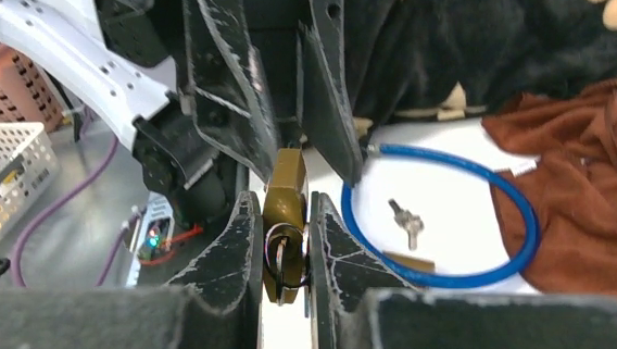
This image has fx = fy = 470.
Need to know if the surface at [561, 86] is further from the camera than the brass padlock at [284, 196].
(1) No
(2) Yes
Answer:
(2) Yes
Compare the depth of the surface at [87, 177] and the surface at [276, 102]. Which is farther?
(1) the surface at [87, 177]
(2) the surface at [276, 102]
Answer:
(1) the surface at [87, 177]
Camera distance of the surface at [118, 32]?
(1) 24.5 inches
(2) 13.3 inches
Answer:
(2) 13.3 inches
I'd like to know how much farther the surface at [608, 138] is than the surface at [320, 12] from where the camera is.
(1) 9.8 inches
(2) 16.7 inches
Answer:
(1) 9.8 inches
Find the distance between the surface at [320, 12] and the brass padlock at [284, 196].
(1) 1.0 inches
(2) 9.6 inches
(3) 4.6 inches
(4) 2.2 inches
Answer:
(3) 4.6 inches
